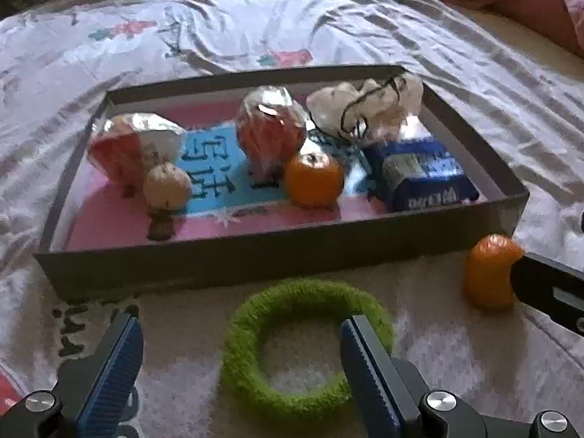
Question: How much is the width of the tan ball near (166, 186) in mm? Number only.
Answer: 31

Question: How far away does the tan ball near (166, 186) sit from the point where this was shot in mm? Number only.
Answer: 250

